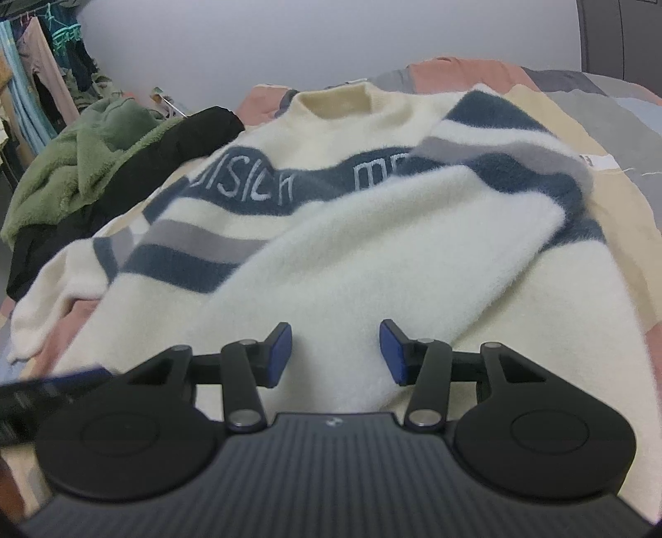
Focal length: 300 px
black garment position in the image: column 198, row 128
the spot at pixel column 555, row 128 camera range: 288 millimetres
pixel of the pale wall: column 289, row 37
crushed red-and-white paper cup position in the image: crushed red-and-white paper cup not found
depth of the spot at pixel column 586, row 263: 132 millimetres
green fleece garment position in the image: column 83, row 157
